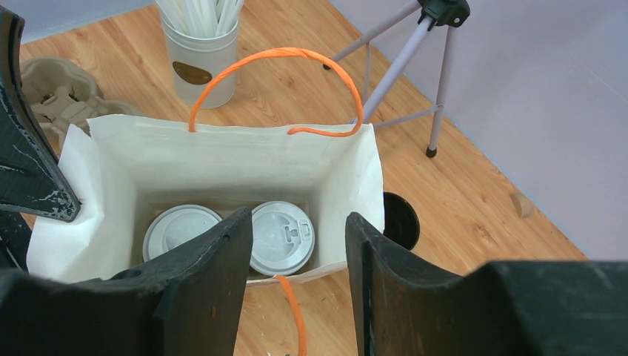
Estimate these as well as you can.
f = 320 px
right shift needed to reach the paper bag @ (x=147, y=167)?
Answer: no
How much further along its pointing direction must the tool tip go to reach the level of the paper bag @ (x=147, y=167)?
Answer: about 12.3 cm
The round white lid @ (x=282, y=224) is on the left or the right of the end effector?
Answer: left
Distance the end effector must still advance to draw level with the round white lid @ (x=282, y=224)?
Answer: about 12.2 cm
